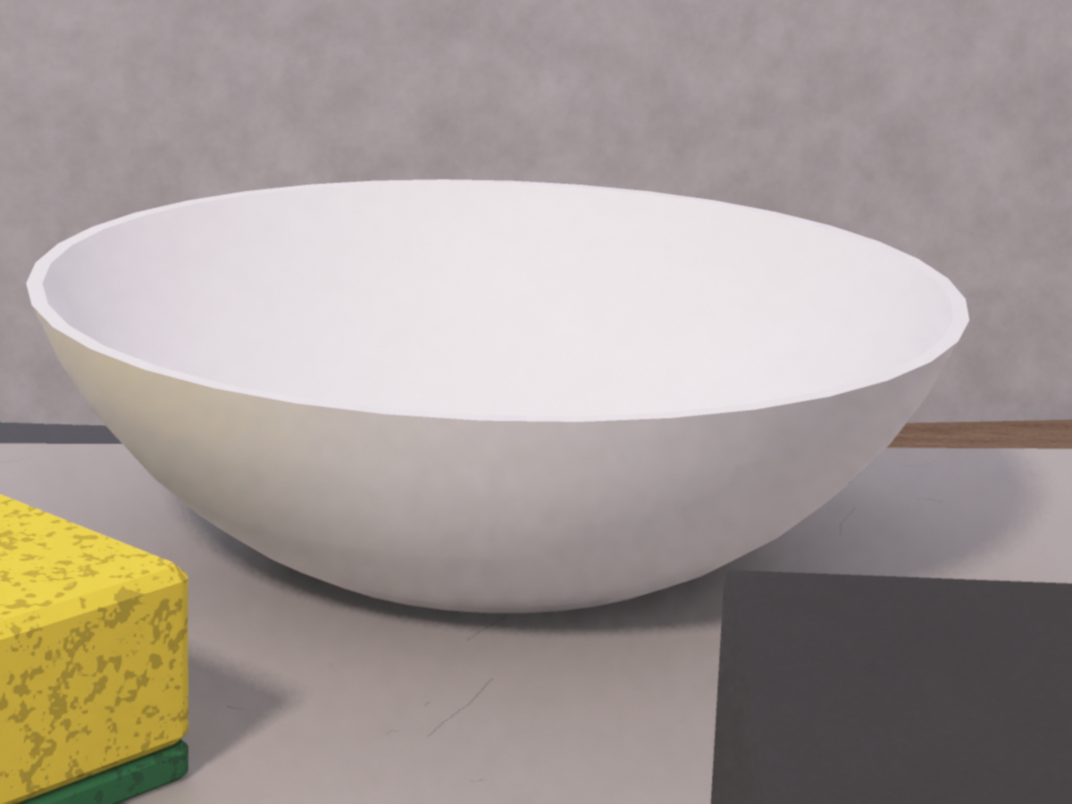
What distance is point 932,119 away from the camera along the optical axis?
3.001 metres

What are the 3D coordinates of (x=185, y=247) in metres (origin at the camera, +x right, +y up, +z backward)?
(-0.076, 0.033, -0.583)

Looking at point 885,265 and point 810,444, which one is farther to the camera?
point 885,265

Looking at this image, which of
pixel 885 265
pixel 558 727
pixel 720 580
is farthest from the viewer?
pixel 885 265

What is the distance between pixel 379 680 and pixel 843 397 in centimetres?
9.6

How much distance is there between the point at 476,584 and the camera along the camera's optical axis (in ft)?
1.585

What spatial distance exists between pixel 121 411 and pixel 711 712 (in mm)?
119

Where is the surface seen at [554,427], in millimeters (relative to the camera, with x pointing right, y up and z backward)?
(3, -4, -447)

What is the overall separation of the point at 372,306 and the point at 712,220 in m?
0.079

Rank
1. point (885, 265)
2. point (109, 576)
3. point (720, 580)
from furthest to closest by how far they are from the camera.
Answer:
point (885, 265), point (720, 580), point (109, 576)

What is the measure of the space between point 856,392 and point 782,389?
106mm

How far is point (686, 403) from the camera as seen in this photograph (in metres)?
0.590

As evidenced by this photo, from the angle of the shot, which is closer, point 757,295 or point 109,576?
point 109,576

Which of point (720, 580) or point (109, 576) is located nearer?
point (109, 576)

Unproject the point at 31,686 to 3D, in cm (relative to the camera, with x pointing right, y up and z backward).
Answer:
(-7.6, -4.3, -40.4)

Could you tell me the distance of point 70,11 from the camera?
2.799 m

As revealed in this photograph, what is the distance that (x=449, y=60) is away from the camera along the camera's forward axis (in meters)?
2.885

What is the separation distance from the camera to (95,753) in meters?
0.417

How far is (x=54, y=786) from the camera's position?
0.414 m

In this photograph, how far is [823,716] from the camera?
0.315 meters

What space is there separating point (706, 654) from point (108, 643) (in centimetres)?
12.5

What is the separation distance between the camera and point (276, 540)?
0.488 metres

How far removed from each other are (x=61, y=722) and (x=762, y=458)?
131mm
